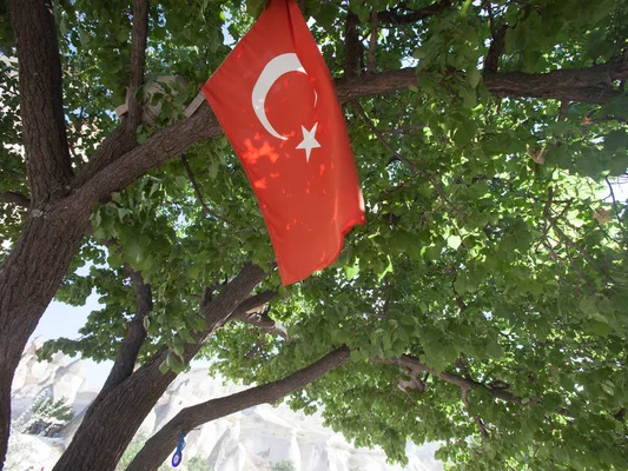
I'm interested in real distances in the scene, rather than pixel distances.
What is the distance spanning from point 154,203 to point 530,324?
3.92 m

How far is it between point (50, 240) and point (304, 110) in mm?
2272

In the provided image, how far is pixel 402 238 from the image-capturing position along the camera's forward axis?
321 cm

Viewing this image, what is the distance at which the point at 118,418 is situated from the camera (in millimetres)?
4187

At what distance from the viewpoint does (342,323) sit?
4.32 meters

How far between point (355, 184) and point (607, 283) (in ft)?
6.76

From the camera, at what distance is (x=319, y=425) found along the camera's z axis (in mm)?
43532

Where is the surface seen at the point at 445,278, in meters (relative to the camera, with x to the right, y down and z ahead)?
(2.17, 0.71, 5.99)

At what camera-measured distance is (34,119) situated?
10.0 feet

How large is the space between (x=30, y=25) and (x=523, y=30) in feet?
12.3

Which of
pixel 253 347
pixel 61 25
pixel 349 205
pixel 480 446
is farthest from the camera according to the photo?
pixel 253 347

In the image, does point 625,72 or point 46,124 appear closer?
point 625,72

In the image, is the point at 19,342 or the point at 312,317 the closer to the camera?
the point at 19,342

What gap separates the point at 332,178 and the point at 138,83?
199cm

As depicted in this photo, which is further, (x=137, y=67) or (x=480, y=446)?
(x=480, y=446)

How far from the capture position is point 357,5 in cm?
225

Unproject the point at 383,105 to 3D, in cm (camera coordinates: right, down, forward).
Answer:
(81, -150, 424)

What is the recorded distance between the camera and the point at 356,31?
10.7ft

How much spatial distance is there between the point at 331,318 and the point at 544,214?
7.76ft

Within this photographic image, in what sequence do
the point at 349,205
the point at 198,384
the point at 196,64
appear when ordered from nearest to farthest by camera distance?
1. the point at 349,205
2. the point at 196,64
3. the point at 198,384

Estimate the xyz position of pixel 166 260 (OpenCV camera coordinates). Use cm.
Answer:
(-130, 22, 331)

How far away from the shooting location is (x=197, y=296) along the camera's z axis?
5.58 metres

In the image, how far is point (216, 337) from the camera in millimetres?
9577
